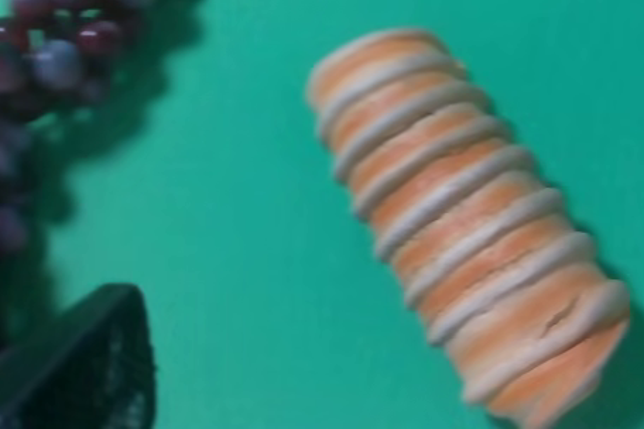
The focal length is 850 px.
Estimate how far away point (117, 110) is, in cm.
36.2
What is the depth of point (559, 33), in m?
0.337
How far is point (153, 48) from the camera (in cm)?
37.2
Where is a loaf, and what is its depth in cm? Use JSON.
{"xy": [463, 219], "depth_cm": 27.5}
